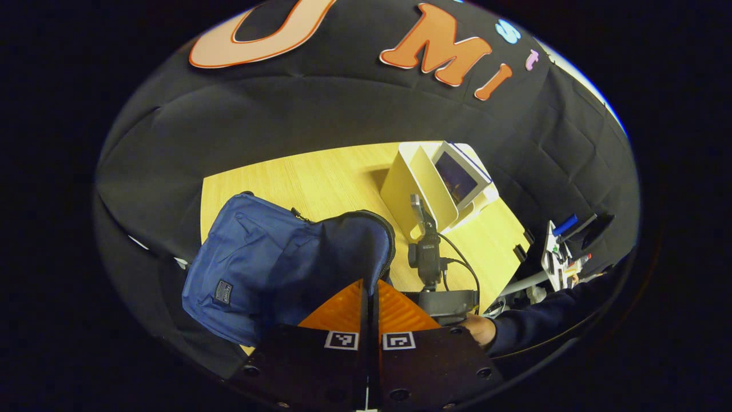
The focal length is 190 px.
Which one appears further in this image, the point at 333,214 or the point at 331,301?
the point at 333,214

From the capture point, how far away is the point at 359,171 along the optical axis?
0.61m

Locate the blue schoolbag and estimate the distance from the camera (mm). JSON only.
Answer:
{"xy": [274, 269], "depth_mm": 284}

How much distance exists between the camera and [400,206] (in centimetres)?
49.0

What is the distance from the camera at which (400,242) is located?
490mm

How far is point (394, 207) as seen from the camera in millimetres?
514

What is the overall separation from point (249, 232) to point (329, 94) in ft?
1.37

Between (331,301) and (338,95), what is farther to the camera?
(338,95)

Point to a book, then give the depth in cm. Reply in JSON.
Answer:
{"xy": [457, 177], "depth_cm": 41.7}

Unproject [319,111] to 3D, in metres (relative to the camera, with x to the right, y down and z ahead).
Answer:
(-0.123, -0.309, 0.433)

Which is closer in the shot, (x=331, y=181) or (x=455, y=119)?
(x=331, y=181)

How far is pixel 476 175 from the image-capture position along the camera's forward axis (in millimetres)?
363

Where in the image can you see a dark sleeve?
(549, 320)

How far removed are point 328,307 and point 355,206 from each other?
1.435 ft

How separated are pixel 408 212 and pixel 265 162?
485mm

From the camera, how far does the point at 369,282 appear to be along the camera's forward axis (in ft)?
0.41

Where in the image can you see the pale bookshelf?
[423, 189]

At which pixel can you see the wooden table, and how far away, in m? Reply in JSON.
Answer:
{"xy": [320, 177], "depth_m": 0.554}

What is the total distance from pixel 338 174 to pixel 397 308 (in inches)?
20.99

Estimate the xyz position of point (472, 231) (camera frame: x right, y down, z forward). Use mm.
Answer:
(386, 90, 572)

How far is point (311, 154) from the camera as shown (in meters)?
0.60

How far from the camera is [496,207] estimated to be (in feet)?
2.28
